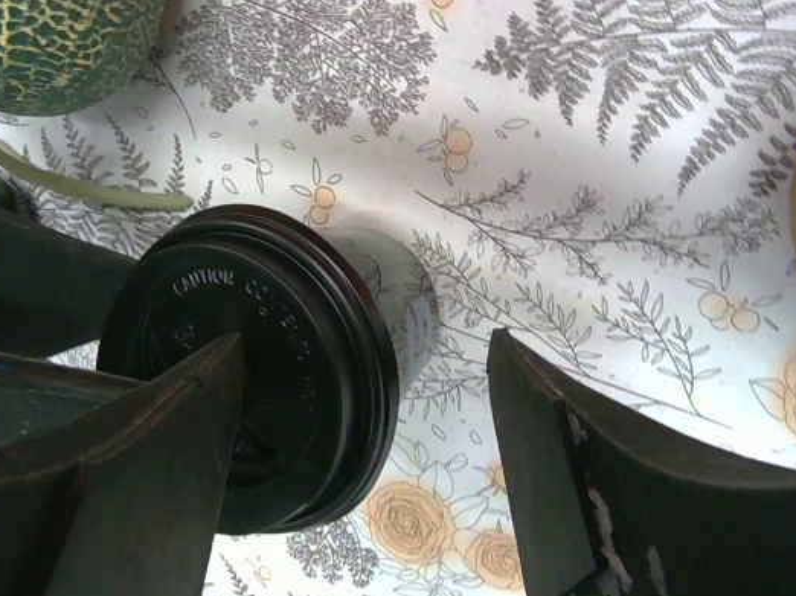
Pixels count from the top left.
sideways alignment to the netted green melon (centimeters): left by 10.7
the lid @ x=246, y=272 L/R of the fingertips: left
the lid depth (centimeters): 14.8
the netted green melon distance to camera (centimeters): 18.4
